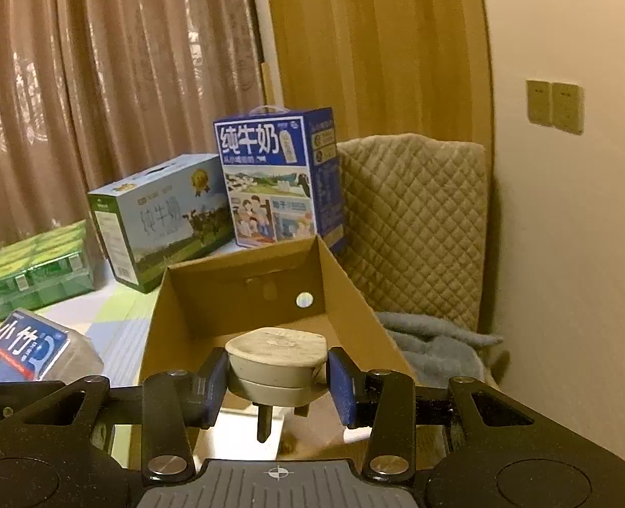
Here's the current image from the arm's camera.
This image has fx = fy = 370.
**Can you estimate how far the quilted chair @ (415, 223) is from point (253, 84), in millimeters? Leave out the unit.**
1027

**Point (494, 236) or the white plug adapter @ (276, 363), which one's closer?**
white plug adapter @ (276, 363)

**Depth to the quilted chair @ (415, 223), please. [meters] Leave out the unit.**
0.827

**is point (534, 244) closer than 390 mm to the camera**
No

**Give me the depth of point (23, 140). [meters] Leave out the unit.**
1.387

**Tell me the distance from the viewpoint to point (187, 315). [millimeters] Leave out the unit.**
520

